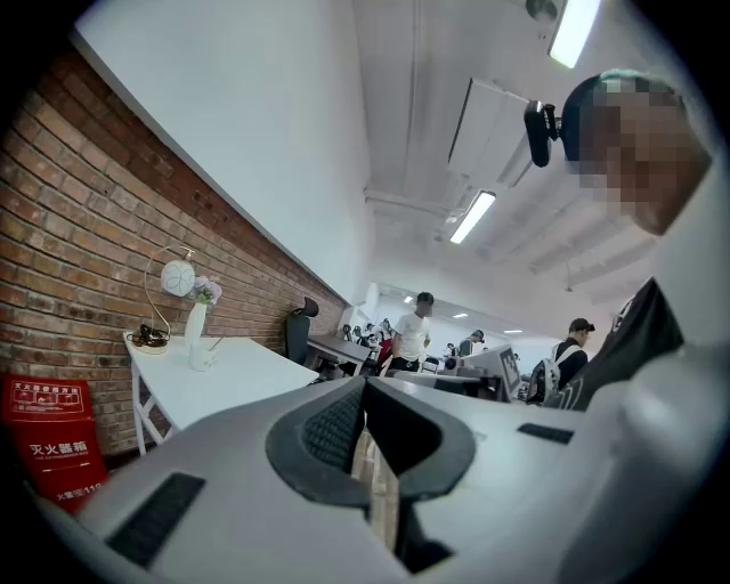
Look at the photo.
Input: whats closer to the camera the spot at pixel (434, 280) or the spot at pixel (356, 156)
Output: It's the spot at pixel (356, 156).
Input: Judging from the image, how far is the spot at pixel (276, 362) from the spot at pixel (434, 280)?
Output: 349 centimeters
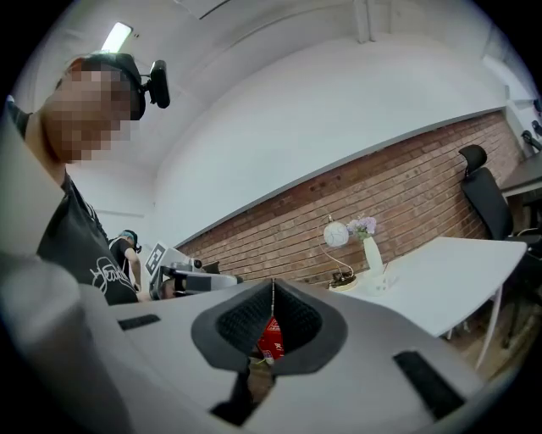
Input: whats closer to the camera the spot at pixel (229, 212) or the spot at pixel (324, 172)
Output: It's the spot at pixel (324, 172).
Input: Judging from the image, how far is the spot at pixel (201, 159) from the spot at pixel (191, 136)?
Output: 67 centimeters
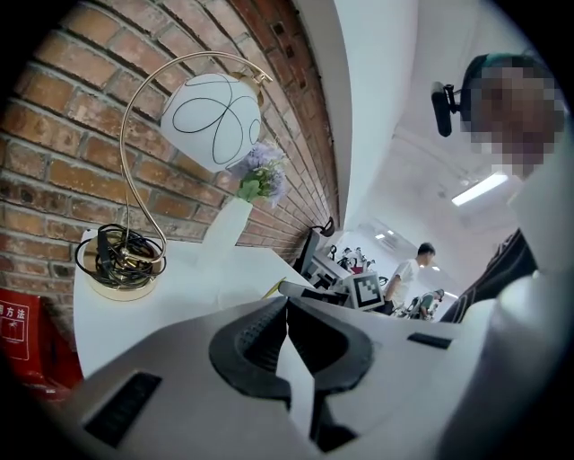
Input: whats closer to the camera the spot at pixel (343, 224) or the spot at pixel (204, 147)
Output: It's the spot at pixel (204, 147).
Input: Judging from the image, how far is the spot at pixel (180, 314) from the spot at pixel (389, 228)?
Output: 357 centimeters
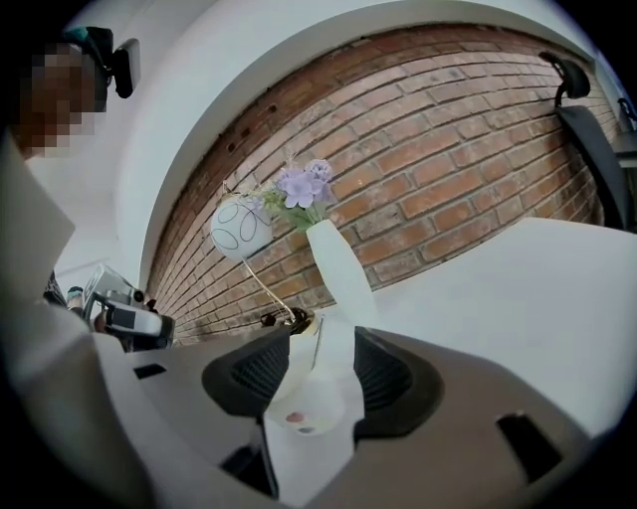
Input: whats closer to the camera the spot at pixel (261, 131) or the spot at pixel (422, 192)
Output: It's the spot at pixel (422, 192).
Input: Judging from the image, how far is the spot at pixel (335, 182) from the spot at pixel (330, 264)?
Output: 22 centimeters
